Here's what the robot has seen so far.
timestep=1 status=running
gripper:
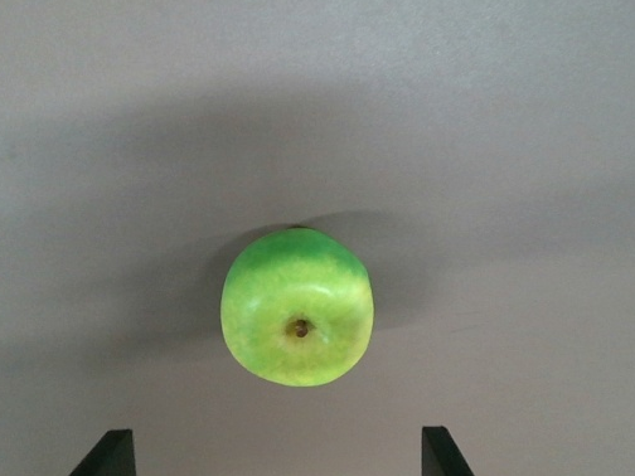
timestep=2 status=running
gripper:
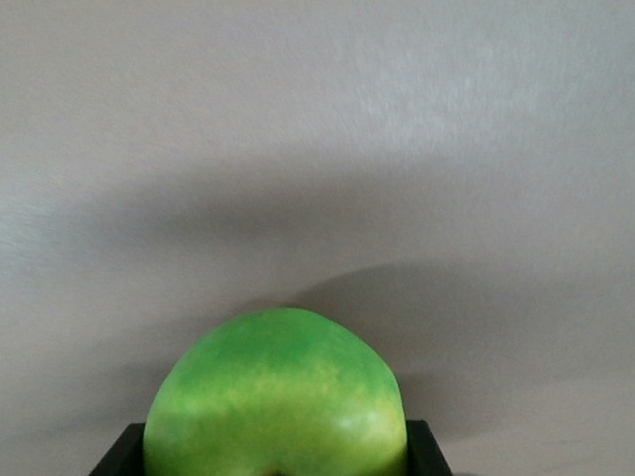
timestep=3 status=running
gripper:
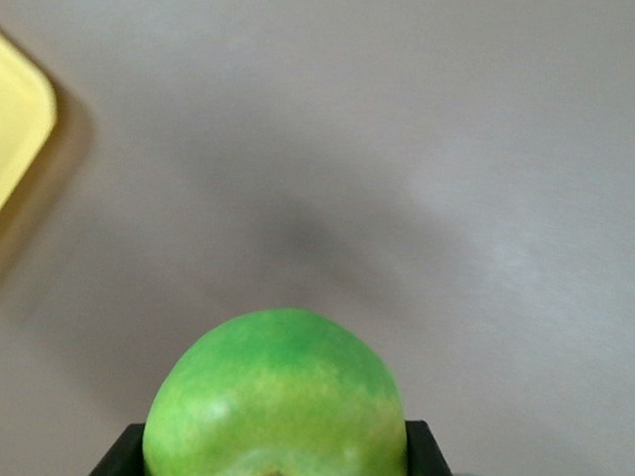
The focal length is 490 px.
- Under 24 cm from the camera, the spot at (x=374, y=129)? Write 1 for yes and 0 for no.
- 0
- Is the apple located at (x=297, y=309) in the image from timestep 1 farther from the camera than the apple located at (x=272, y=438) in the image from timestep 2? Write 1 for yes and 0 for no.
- 1
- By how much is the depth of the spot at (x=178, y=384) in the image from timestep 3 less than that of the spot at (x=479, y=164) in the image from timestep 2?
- 4.7 cm
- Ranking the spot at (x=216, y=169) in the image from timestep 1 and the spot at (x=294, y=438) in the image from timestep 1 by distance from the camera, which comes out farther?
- the spot at (x=294, y=438) in the image from timestep 1
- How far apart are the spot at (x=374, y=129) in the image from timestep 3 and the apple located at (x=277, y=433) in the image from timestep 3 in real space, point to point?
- 26.1 cm
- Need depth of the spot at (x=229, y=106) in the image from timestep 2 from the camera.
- 18.3 cm
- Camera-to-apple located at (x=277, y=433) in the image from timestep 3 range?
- 12.2 cm
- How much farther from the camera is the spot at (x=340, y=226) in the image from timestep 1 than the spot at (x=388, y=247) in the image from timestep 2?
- 9.6 cm
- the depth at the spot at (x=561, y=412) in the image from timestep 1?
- 32.4 cm
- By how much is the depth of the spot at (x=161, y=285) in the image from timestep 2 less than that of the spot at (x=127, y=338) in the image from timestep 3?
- 19.7 cm
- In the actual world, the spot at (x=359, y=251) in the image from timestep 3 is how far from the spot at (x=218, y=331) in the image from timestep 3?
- 21.0 cm
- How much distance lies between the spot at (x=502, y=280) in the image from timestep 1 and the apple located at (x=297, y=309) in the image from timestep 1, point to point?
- 13.6 cm
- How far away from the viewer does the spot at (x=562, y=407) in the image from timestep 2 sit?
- 19.4 cm
